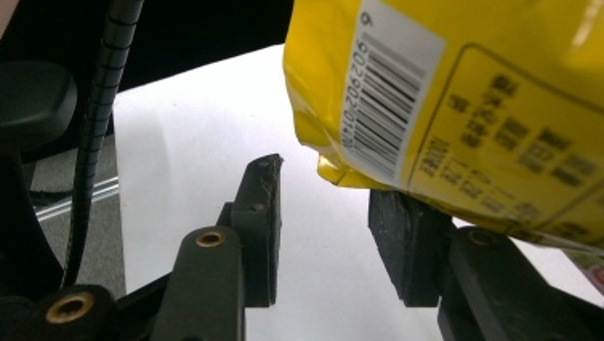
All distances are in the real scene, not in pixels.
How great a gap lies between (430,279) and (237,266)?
4.7cm

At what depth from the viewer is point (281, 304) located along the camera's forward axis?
0.199 m

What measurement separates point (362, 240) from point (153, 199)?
6.20 inches

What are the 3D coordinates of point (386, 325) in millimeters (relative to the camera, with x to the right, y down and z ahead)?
(45, 83, 186)

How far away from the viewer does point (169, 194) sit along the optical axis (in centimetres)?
26.2

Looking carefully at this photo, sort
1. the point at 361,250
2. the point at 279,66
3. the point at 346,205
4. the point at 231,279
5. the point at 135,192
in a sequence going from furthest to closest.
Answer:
1. the point at 279,66
2. the point at 135,192
3. the point at 346,205
4. the point at 361,250
5. the point at 231,279

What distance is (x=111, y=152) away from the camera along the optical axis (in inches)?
49.19

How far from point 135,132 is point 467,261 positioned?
31.2 cm

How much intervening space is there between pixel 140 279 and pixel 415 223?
19.8cm

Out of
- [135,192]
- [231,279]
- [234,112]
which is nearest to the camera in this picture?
[231,279]

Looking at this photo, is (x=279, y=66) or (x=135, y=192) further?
(x=279, y=66)

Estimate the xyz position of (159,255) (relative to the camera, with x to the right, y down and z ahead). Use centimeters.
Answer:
(-9.4, 5.6, 22.9)

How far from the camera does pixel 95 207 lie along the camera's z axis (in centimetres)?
110.1

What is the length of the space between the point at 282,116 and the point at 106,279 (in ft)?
2.880

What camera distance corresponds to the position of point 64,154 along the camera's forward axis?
125.4 cm

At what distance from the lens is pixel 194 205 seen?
0.253 metres

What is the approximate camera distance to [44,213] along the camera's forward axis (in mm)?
1103

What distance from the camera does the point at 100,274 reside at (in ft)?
3.109

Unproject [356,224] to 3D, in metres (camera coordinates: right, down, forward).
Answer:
(0.036, 0.036, 0.229)

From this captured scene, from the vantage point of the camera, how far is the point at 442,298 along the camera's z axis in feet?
0.259

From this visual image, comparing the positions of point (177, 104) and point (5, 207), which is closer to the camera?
point (5, 207)

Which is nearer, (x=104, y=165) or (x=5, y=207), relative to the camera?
(x=5, y=207)

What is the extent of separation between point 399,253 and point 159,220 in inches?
8.10
